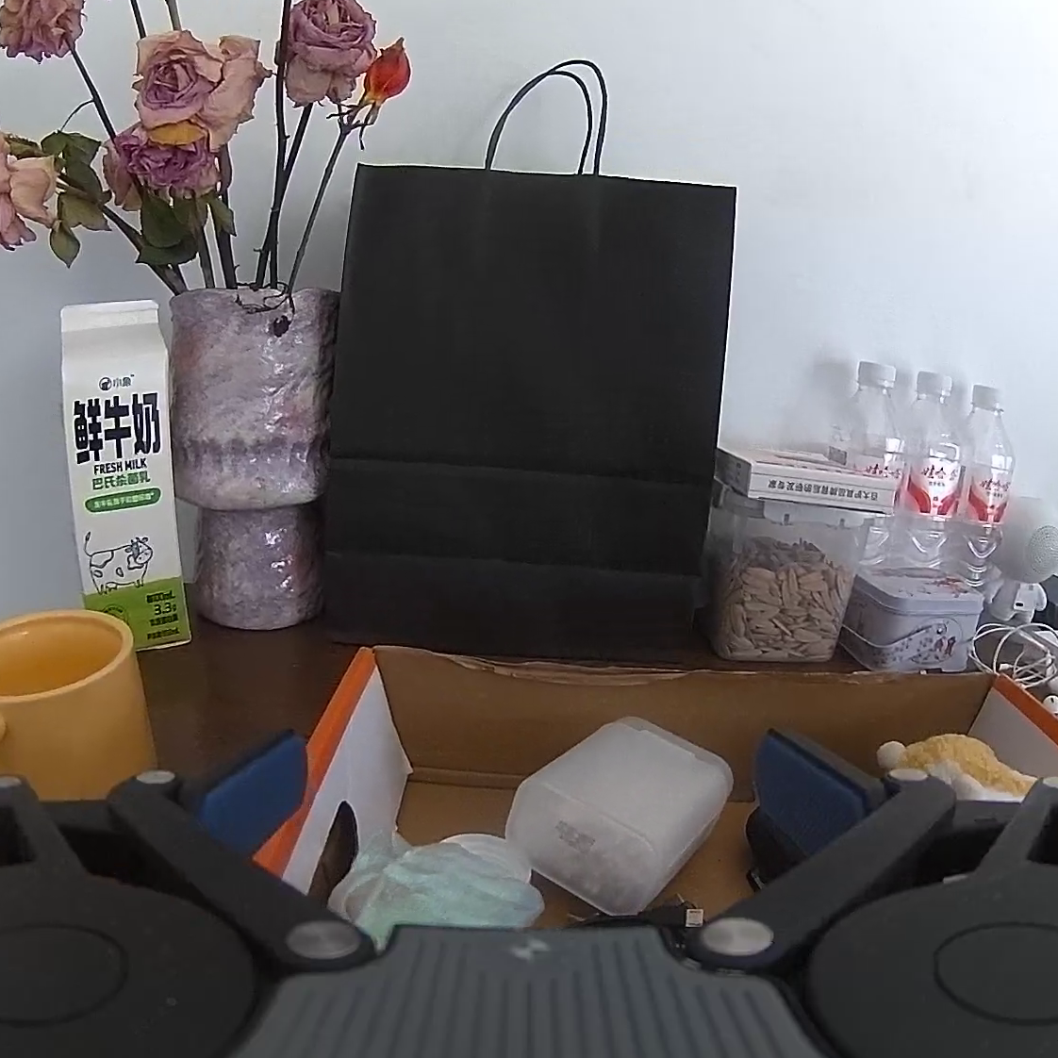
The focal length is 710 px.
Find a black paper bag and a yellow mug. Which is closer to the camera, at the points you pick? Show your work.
Black paper bag: at (528, 375), depth ≈ 43.9 cm
Yellow mug: at (36, 720), depth ≈ 22.4 cm
Depths: 22.4 < 43.9
Answer: yellow mug
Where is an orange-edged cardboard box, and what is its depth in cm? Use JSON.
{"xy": [423, 741], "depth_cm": 32.4}
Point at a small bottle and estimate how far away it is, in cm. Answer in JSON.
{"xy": [868, 431], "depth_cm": 53.8}
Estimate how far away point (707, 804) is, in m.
0.267
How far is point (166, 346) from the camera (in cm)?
42.0
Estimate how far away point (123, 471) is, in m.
0.391
